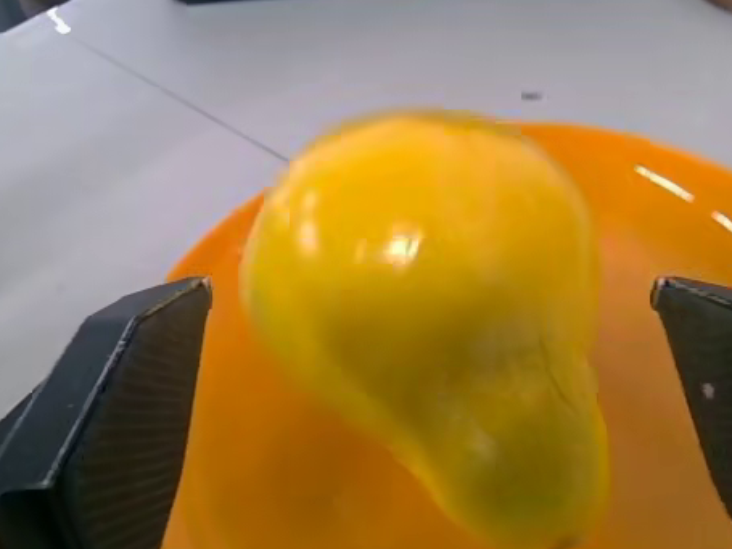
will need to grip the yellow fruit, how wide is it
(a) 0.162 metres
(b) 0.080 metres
b
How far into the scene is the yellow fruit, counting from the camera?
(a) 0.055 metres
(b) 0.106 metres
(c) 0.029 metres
b
